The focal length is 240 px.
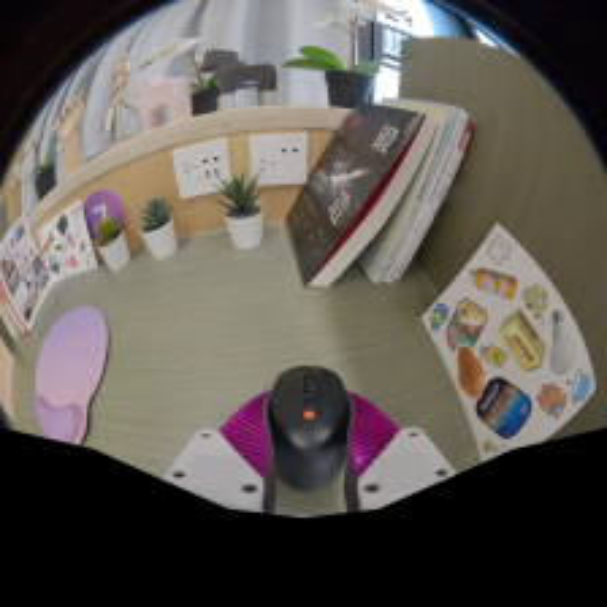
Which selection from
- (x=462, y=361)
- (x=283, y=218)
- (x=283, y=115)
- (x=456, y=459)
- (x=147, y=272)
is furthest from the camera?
(x=283, y=218)

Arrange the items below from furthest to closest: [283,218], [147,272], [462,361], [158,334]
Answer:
[283,218] > [147,272] > [158,334] > [462,361]

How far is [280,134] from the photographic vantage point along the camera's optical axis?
11.29 inches

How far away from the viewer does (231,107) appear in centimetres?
29.0

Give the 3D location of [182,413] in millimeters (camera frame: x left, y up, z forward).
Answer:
(113, -103, 182)

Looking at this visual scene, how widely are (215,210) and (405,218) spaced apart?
11.67 inches

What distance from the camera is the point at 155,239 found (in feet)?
1.008

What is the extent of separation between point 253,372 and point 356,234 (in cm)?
17.4

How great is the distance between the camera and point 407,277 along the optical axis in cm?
31.4

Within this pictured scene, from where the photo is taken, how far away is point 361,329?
25.4cm

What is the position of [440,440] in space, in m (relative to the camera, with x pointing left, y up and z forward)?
(-0.127, -0.128, 0.164)

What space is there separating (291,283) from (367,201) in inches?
5.46

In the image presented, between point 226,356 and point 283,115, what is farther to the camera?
point 283,115

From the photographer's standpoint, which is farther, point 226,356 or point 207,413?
point 226,356

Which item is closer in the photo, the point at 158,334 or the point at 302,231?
the point at 158,334

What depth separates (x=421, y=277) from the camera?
31.6cm

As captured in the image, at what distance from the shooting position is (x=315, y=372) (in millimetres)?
140

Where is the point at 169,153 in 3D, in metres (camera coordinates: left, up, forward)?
(0.207, 0.230, 0.263)

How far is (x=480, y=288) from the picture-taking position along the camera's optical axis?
189 millimetres

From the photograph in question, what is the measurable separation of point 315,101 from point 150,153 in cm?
32.7

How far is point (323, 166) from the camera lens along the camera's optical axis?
30.6 centimetres

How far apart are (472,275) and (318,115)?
30.7cm

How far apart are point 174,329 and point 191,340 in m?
0.030
